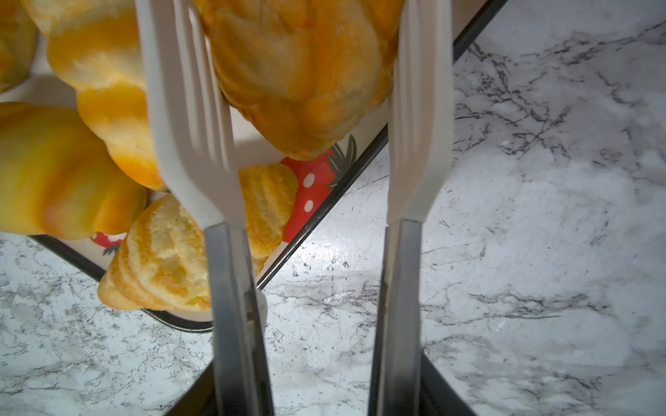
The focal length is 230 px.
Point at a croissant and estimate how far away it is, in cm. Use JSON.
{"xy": [68, 195], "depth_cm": 11.8}
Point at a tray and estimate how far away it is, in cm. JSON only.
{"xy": [338, 165], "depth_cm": 13.8}
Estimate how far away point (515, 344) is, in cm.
18.3
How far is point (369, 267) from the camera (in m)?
0.169
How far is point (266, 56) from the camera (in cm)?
8.5
